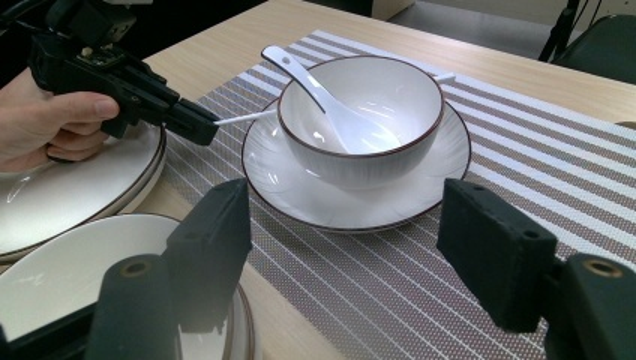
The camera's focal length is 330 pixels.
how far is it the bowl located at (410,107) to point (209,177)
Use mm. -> 184 mm
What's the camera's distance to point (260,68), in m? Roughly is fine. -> 0.42 m
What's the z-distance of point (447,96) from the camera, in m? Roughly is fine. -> 0.34 m
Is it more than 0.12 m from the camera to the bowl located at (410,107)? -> yes
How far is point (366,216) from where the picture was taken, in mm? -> 238 mm
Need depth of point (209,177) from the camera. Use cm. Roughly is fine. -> 30 cm
